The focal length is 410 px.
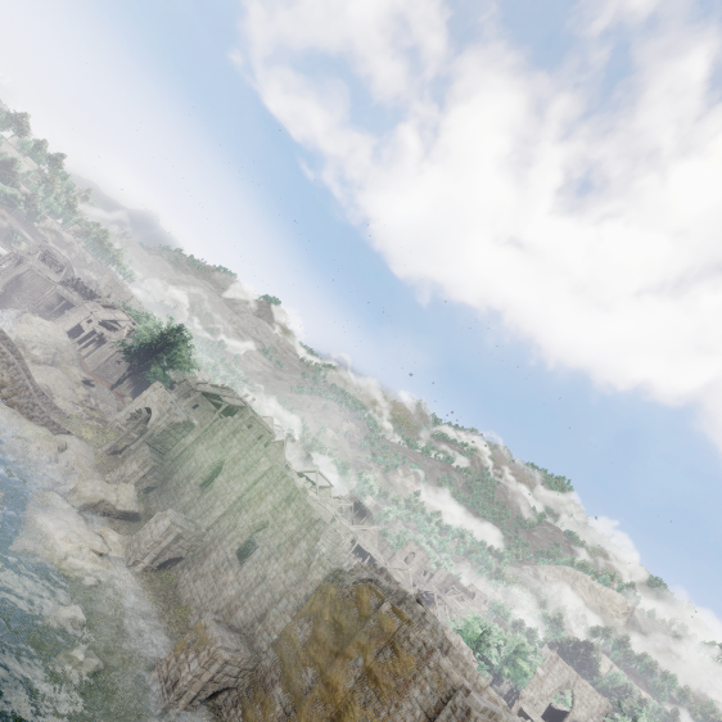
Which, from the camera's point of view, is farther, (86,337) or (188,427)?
(86,337)

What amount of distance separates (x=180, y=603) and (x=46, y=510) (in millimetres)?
9810

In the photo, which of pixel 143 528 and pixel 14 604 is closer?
pixel 14 604

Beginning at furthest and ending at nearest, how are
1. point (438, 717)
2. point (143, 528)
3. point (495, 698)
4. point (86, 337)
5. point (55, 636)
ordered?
point (86, 337) > point (143, 528) > point (495, 698) > point (55, 636) > point (438, 717)

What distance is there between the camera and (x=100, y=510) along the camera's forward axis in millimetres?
28748

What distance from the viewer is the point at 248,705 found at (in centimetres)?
1957

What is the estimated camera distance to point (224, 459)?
33.2 m

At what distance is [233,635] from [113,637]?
5.78 m

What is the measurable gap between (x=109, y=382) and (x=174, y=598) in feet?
156

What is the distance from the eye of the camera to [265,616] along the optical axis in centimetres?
2247

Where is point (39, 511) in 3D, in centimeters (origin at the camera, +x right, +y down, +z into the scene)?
(-1892, 901, 2445)

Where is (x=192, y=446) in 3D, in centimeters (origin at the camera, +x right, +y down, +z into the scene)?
(-1481, 768, 3630)

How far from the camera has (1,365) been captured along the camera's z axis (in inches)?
1230

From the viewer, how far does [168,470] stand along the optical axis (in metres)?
34.8

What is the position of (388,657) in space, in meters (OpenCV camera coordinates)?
(1.28, 13.83, 18.41)

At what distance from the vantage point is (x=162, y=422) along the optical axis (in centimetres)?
3959

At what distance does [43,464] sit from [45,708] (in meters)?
19.0

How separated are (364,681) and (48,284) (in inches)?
3611

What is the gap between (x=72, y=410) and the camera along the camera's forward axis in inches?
1620

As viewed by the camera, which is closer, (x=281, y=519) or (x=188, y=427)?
(x=281, y=519)

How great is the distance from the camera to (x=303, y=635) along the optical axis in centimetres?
2076

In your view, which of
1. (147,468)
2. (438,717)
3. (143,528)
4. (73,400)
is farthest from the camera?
(73,400)

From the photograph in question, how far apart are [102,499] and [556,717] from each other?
156 feet
